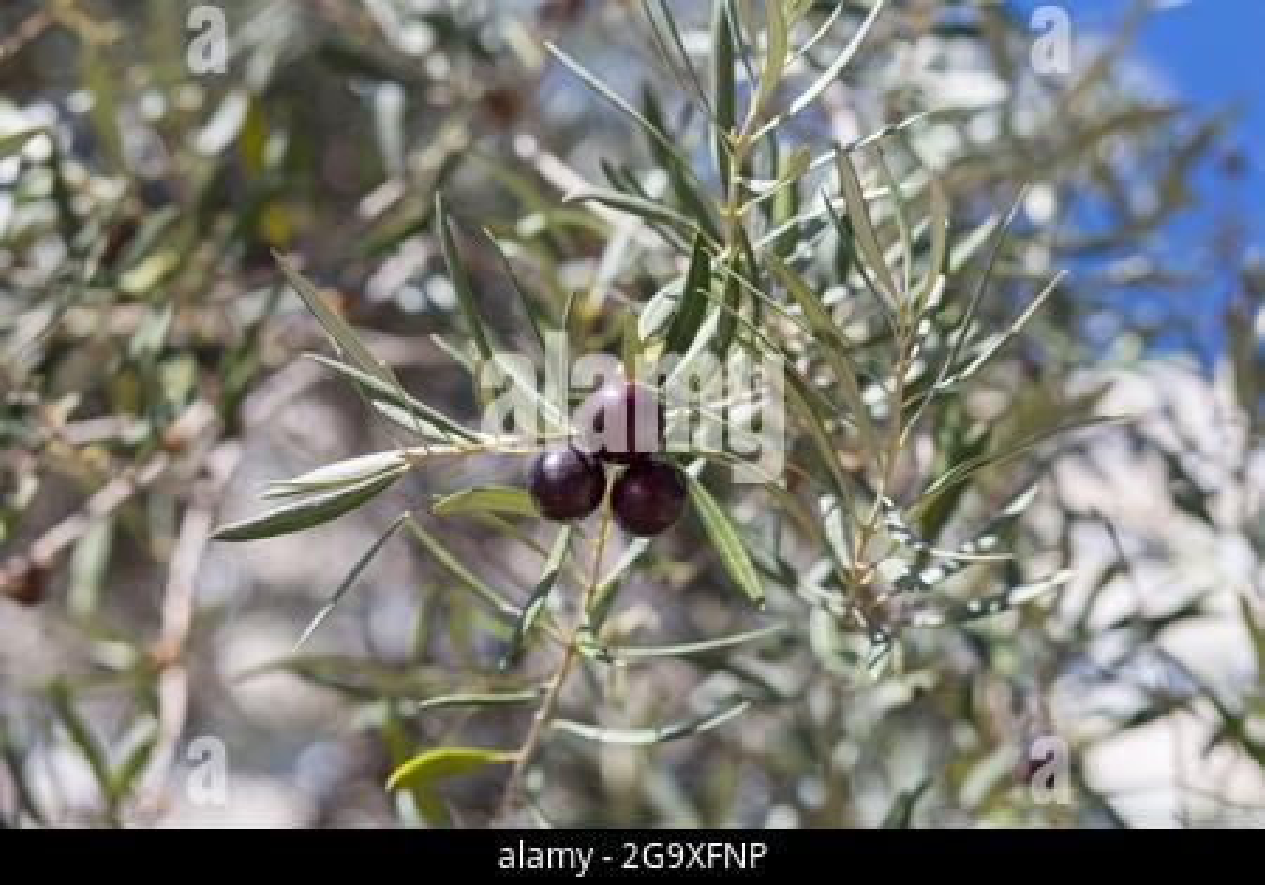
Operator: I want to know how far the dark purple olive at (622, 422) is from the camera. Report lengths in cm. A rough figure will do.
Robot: The camera is 50 centimetres from the dark purple olive at (622, 422).
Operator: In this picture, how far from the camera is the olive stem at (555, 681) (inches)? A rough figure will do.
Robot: It's 22 inches away.
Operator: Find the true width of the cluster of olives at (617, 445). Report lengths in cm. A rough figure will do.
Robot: 3 centimetres wide.
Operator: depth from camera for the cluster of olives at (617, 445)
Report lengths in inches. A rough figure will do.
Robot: About 20 inches from the camera.
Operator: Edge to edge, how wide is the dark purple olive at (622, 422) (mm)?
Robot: I'd estimate 16 millimetres.
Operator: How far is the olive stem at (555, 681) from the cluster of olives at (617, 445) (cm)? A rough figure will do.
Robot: roughly 8 centimetres
